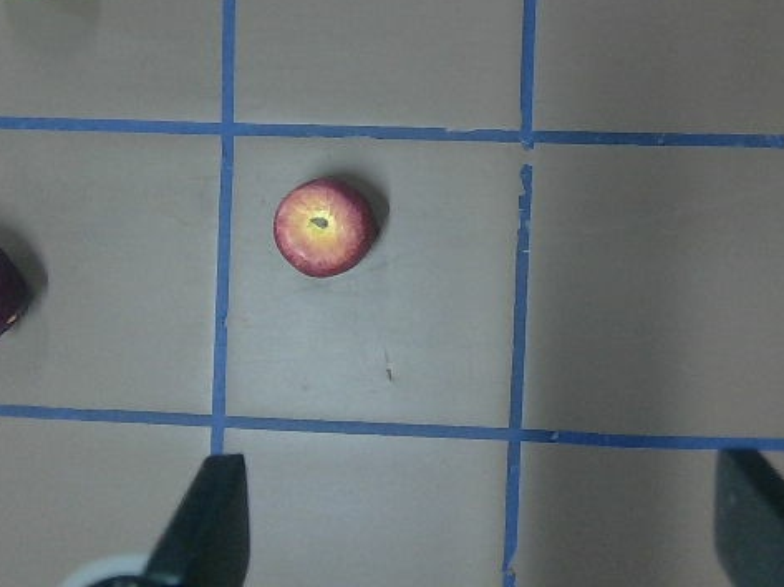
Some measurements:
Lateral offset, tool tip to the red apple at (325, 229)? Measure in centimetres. 8.1 centimetres to the left
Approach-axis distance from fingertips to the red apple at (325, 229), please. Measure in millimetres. about 392 millimetres
